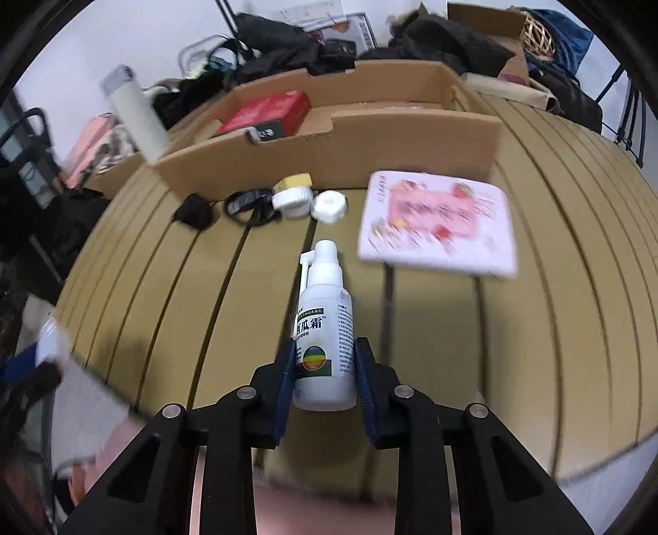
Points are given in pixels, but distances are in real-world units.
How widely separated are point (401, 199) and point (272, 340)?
4.82 inches

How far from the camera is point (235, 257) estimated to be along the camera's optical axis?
7.47 inches

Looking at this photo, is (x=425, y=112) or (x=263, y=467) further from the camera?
(x=425, y=112)

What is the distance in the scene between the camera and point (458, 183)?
15.3 centimetres

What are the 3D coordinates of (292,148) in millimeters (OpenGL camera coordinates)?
(-25, 101, -176)

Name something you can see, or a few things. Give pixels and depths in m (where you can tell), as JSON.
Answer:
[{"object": "red box", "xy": [267, 112], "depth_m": 0.253}, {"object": "long cardboard box", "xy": [341, 136], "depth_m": 0.161}, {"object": "black cable", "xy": [246, 205]}, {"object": "white spray bottle", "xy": [324, 324], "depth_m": 0.105}, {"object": "white lid", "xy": [329, 205], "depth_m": 0.184}, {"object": "white jar", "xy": [290, 200], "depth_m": 0.175}]

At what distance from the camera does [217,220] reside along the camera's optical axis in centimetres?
21.9

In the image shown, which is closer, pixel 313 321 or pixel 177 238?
pixel 313 321

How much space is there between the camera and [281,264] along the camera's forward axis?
17.5 centimetres

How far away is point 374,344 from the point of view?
0.134 meters

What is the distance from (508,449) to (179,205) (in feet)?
1.111

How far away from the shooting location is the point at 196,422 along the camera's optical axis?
0.063 m

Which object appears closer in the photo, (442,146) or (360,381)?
(360,381)

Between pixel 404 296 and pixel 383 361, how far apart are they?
0.040 m

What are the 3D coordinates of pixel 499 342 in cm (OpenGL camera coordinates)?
(9.9, -3.6, -11.6)

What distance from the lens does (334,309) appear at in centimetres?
11.0

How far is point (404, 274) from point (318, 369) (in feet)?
0.282

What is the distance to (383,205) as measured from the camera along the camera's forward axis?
159 millimetres
